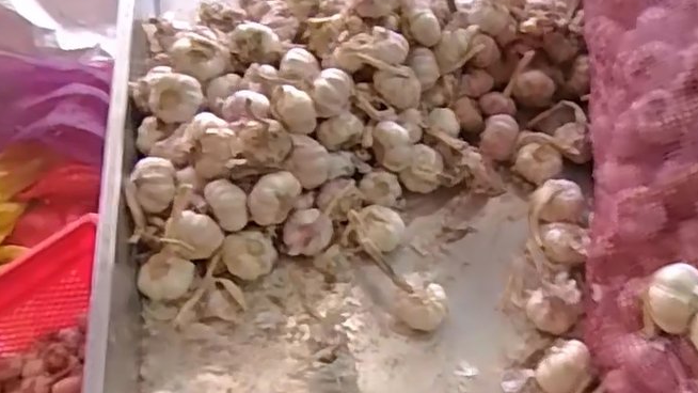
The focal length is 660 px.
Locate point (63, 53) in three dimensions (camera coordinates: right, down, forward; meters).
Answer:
(-0.771, -0.391, 1.913)

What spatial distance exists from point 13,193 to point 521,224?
4.545ft

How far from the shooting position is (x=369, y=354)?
54.8 centimetres

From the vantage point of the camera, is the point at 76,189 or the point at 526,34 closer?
the point at 526,34

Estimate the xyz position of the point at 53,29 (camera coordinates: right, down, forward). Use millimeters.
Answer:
(-822, -472, 1972)

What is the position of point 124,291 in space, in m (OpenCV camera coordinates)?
(-0.184, 0.078, 0.580)

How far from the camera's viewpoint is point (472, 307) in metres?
0.573

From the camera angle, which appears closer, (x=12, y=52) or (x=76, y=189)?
(x=76, y=189)

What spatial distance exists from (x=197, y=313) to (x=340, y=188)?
0.160 metres

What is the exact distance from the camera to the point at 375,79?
62.0 cm

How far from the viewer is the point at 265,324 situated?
22.22 inches

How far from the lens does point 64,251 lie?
1.245 metres

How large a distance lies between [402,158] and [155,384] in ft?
0.909

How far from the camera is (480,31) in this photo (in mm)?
674

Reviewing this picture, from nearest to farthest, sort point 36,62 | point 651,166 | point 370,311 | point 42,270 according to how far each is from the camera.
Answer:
point 651,166 → point 370,311 → point 42,270 → point 36,62

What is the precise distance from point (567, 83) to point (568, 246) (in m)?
0.230

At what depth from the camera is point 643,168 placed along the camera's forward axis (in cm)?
51.1

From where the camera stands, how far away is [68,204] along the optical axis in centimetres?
159.3

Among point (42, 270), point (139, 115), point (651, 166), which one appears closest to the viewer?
point (651, 166)

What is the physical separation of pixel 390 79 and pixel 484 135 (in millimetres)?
110

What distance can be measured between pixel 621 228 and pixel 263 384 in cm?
30.6

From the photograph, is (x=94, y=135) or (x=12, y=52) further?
(x=12, y=52)

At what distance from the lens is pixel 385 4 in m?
0.632
